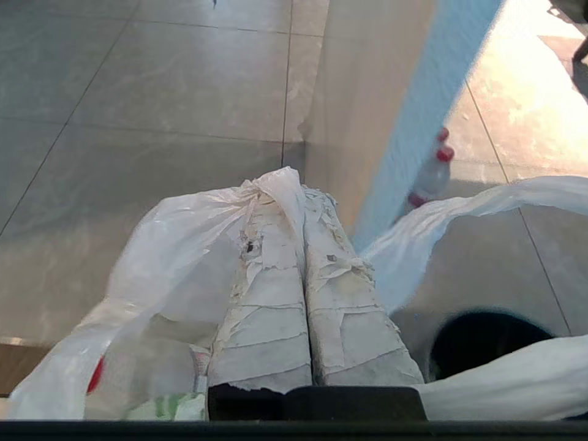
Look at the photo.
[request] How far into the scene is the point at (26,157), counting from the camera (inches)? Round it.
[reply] 38
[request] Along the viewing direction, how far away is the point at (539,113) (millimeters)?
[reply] 1368
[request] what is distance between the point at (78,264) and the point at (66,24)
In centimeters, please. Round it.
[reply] 106
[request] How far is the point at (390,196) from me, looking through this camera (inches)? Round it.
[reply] 15
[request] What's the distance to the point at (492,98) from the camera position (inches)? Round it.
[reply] 55
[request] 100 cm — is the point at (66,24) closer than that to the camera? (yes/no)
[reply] No
